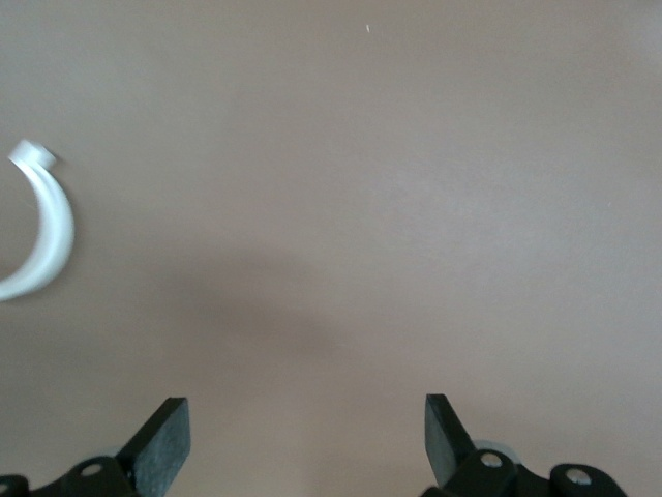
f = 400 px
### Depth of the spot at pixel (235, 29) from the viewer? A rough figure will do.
Close to 16 inches.

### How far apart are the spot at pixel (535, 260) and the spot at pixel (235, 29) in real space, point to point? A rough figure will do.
About 16 inches.

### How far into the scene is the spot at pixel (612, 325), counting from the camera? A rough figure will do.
Approximately 18 inches.

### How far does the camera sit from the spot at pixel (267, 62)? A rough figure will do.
Roughly 16 inches from the viewpoint.

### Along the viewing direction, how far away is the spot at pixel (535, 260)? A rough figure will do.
The depth is 17 inches.

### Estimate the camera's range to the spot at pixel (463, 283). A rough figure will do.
17 inches from the camera.

